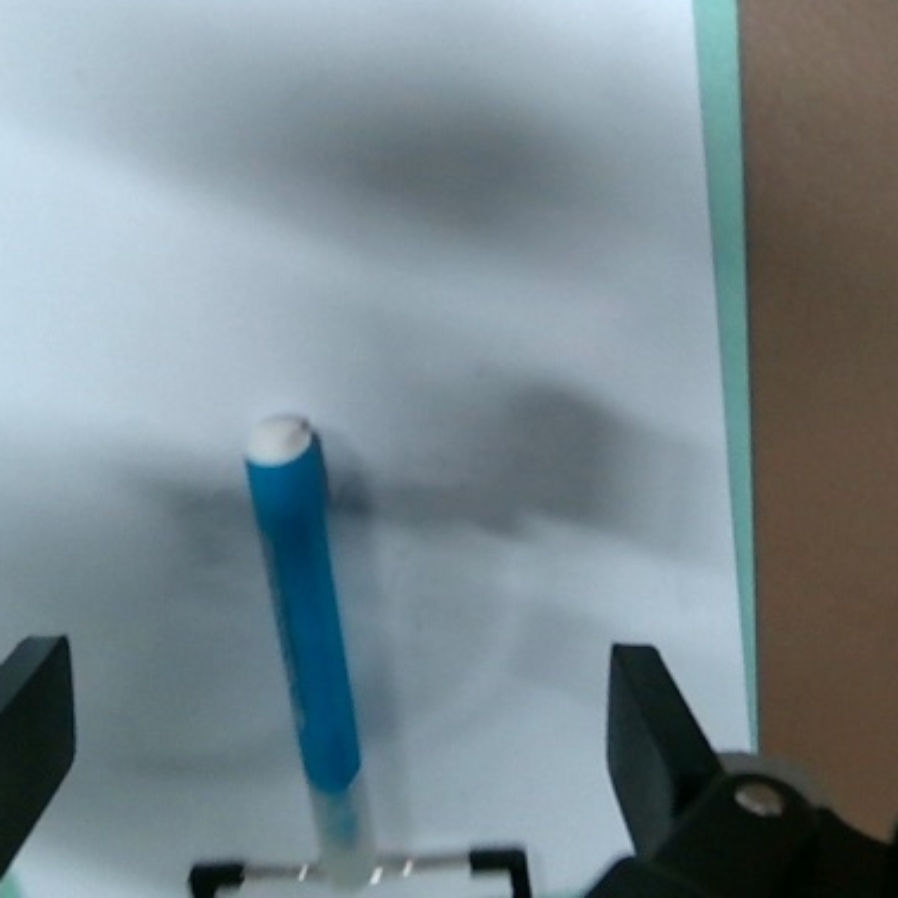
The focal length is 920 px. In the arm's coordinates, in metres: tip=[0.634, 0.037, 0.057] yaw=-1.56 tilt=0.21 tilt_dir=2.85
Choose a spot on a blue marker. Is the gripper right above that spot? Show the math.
Blue marker: at (286, 464)
Where the gripper would land: (376, 509)
Error right in the picture ~ -0.019 m
Error up in the picture ~ 0.017 m
Picture right, in the arm's axes = (cos(yaw), sin(yaw)) = (cos(-1.56), sin(-1.56)) = (0.011, -1.000)
Picture up, in the arm's axes = (-sin(yaw), cos(yaw)) = (1.000, 0.011)
Move = error right * picture right + error up * picture up = -0.019 * (0.011, -1.000) + 0.017 * (1.000, 0.011) = (0.017, 0.019) m
Target = tip + move = (0.634, 0.037) + (0.017, 0.019) = (0.651, 0.056) m
Length of the move = sqrt(0.017**2 + 0.019**2) = 0.025 m
Lined up (within 0.02 m)? 0.025 >= 0.02, so no
